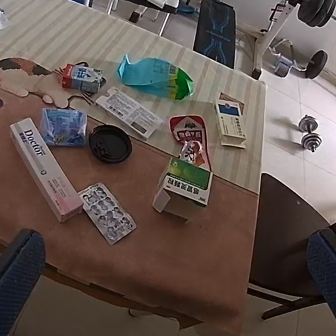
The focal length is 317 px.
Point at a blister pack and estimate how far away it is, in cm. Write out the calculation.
Pixel: (109, 211)
Opposite edges: (87, 187), (125, 237)
Size in pixels = sqrt((125 - 87)^2 + (237 - 187)^2) = 63 px
True size ≈ 11.6 cm
Distance from the camera = focal length * true size / size in pixels = 317 * 11.6 / 63 = 58.4 cm
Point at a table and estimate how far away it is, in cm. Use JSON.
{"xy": [172, 268], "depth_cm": 53.6}
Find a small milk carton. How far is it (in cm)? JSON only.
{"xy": [82, 76], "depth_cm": 69.4}
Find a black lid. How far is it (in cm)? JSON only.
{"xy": [110, 143], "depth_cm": 65.0}
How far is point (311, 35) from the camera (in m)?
2.64
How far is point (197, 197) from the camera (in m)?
0.55
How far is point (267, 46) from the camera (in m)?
2.51
